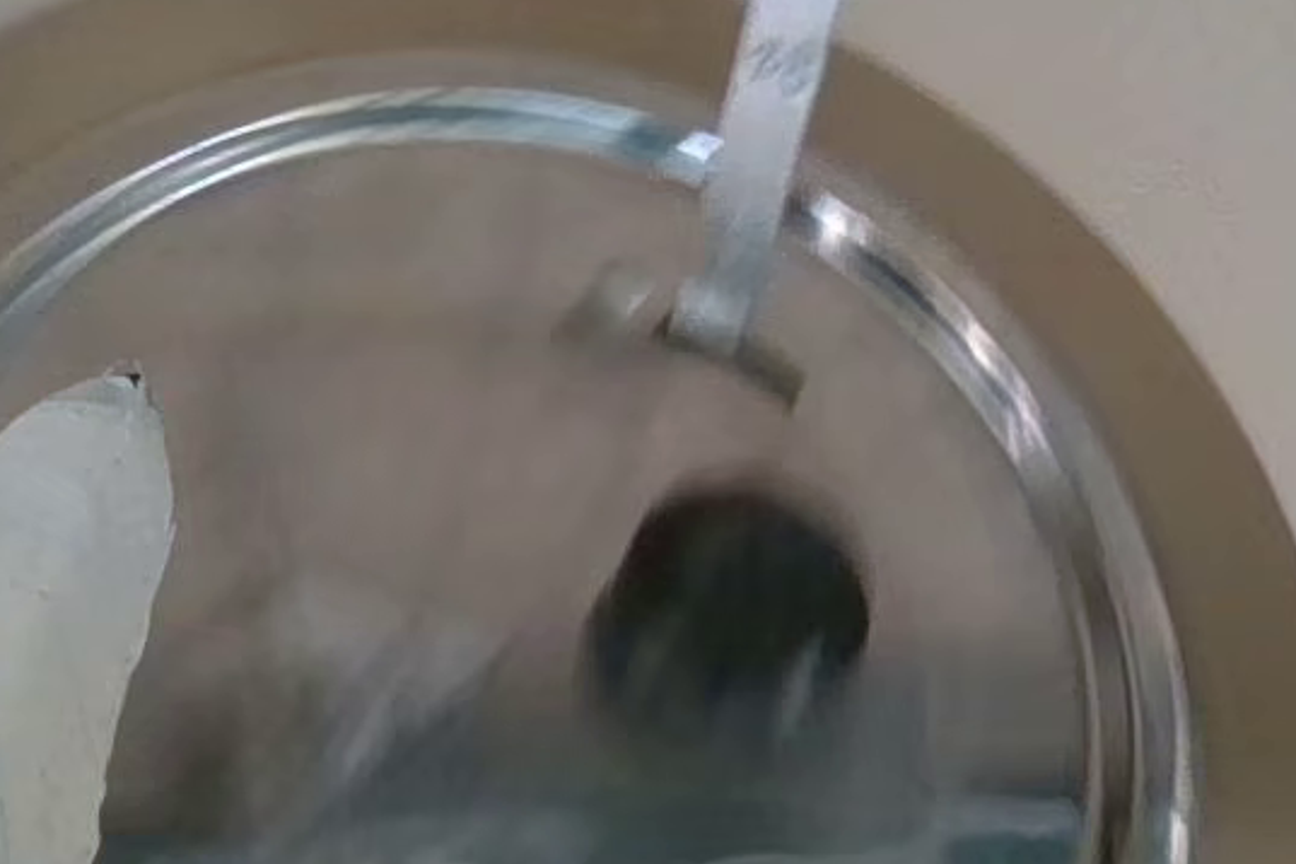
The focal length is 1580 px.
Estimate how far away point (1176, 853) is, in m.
0.285
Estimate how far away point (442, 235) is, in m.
0.301
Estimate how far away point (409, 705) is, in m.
0.268
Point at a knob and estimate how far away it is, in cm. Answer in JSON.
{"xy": [730, 611], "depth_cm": 28.7}
